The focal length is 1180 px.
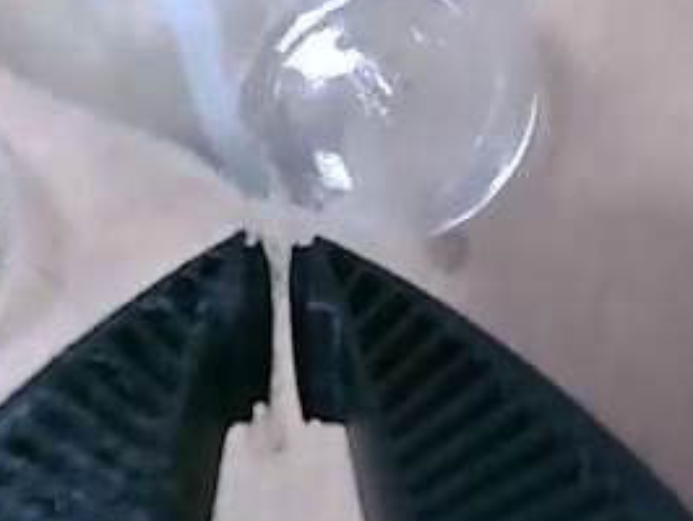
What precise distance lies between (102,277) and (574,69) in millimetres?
70

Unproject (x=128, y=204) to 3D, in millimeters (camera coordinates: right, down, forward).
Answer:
(-30, -8, 163)

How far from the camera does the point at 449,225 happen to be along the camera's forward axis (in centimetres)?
15.3

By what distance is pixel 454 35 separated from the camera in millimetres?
144

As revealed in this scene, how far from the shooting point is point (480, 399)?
10.4 centimetres

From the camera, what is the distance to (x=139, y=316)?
0.371ft

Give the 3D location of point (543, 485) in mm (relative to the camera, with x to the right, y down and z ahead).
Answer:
(15, 17, 94)

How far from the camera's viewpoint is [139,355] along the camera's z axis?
10.9 centimetres

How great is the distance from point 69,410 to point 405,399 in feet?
0.09

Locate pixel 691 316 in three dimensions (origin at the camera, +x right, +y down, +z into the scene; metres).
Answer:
(0.043, 0.007, 0.149)

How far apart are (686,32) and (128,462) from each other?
92 mm

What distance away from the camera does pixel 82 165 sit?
165 mm

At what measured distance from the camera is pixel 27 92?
16.6 cm

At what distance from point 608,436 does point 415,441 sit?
16mm

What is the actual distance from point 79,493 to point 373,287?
39 mm

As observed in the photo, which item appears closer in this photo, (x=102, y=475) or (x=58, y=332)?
(x=102, y=475)

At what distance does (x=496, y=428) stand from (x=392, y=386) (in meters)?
0.01

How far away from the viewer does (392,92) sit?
143mm

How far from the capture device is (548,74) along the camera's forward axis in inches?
5.99
